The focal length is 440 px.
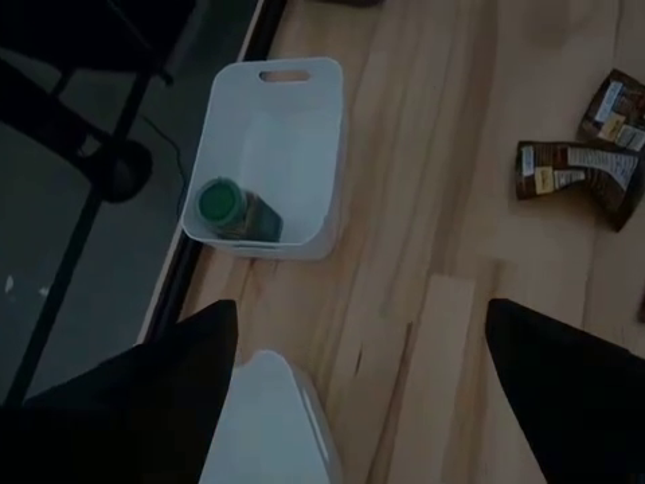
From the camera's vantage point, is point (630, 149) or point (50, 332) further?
point (50, 332)

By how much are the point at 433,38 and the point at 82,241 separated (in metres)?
1.473

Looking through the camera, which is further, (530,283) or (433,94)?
(433,94)

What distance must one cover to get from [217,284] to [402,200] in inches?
8.52

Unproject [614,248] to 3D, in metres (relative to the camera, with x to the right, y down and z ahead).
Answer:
(0.263, 0.005, 0.385)

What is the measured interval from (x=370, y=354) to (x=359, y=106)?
27.4 centimetres

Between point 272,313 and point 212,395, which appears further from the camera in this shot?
point 272,313

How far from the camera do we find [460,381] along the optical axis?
38.3 cm

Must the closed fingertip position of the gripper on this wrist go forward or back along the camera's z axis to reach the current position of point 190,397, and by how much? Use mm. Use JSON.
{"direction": "back", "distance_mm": 33}

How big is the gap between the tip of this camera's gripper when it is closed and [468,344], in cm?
31.4

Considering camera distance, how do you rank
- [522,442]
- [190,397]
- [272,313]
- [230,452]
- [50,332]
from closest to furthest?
1. [190,397]
2. [522,442]
3. [230,452]
4. [272,313]
5. [50,332]

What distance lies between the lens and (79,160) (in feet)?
4.706

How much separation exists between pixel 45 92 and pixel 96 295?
65.5cm

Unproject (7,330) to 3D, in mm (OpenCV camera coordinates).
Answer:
(-1111, 311, 1530)

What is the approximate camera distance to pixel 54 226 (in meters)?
1.618

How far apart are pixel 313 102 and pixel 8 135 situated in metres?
1.892

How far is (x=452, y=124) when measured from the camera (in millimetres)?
462

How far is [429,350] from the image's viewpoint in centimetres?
39.7

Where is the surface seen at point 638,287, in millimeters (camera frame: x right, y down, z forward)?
(275, 39, 371)

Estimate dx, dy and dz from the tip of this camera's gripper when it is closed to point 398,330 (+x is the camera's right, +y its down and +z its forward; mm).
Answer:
(60, 63, 300)

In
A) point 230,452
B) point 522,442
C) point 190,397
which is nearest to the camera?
point 190,397

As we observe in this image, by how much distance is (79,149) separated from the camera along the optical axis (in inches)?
55.85

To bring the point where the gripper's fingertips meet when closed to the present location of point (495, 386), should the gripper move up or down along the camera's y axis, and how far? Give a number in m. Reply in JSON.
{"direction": "down", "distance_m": 0.106}

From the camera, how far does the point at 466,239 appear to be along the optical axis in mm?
420

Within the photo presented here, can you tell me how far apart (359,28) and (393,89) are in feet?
0.330

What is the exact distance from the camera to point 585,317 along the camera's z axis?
374mm

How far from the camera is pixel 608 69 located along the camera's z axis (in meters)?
0.438
